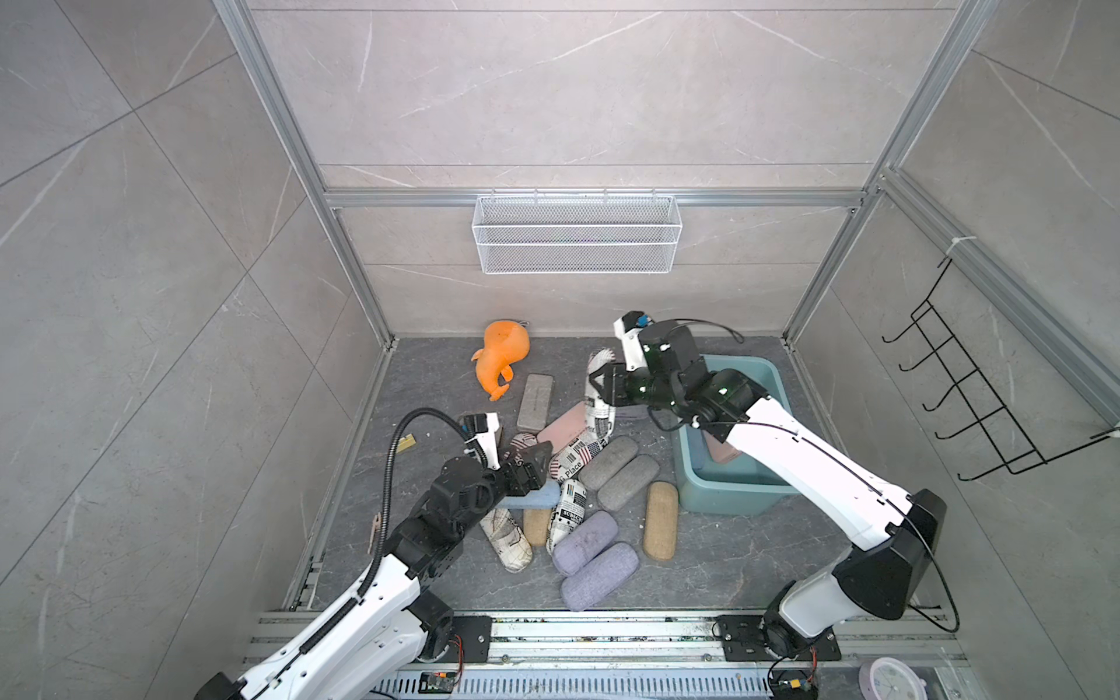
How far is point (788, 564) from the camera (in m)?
0.838
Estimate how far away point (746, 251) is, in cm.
106.0
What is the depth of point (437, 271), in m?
1.099
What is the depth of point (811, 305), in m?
1.163
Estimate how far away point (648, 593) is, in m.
0.807
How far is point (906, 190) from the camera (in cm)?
82.3
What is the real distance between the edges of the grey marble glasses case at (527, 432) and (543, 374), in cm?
16.8
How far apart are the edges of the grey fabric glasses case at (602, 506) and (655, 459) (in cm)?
16.2
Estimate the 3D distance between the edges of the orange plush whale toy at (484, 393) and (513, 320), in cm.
21.0
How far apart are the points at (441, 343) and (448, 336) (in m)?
0.033
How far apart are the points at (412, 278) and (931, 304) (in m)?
1.137
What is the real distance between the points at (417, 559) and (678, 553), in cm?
52.5
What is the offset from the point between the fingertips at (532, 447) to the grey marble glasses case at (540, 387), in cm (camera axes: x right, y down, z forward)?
-0.8, -9.7, 31.7
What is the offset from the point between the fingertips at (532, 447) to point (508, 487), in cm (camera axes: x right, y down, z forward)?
-3.0, 4.9, -9.2
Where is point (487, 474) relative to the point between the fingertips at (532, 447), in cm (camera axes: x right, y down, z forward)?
-6.1, 2.5, -10.2
